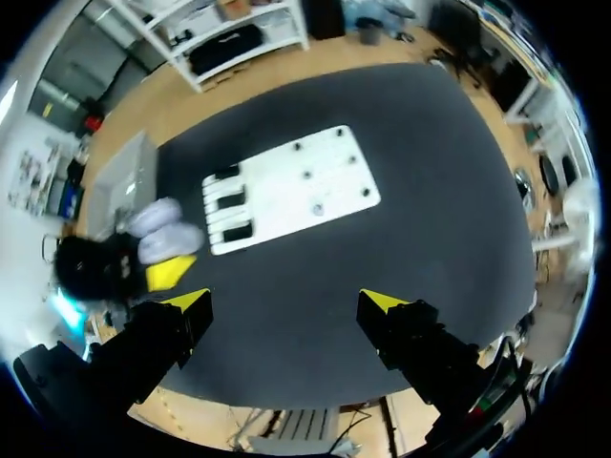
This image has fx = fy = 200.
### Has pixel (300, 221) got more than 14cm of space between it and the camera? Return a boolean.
true

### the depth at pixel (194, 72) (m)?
about 1.381m

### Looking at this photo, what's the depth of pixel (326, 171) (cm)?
about 32.5cm

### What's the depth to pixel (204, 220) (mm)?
about 370mm

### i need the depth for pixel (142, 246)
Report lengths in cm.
about 13.2cm

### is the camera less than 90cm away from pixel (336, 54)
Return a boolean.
false

